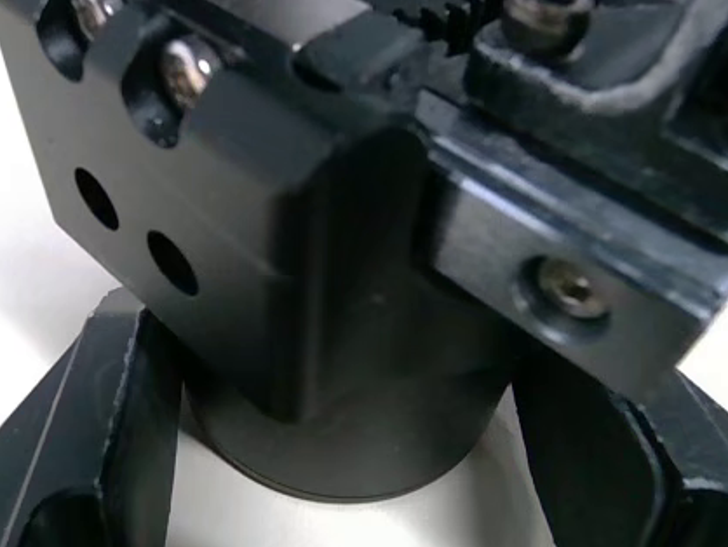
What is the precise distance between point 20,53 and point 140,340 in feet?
0.098

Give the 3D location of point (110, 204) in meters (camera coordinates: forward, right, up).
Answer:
(0.058, -0.023, 0.006)

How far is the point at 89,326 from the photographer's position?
69 mm

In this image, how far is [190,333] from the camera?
58 millimetres

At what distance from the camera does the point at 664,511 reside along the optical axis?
6.2cm

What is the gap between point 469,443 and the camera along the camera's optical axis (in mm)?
87

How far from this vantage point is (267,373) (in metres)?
0.053

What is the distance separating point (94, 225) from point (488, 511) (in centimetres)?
6.2

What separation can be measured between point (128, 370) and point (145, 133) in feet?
0.085

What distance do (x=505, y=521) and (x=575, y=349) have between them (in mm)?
49

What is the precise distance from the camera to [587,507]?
72mm

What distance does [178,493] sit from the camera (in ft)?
0.280

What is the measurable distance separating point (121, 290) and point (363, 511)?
42 mm

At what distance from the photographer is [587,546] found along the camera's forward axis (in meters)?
0.072

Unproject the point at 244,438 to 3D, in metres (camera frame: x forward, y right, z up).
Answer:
(0.074, -0.013, -0.018)

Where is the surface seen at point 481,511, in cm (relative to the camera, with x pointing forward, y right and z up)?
(9.0, 1.5, -3.1)

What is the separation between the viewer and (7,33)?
5.4cm
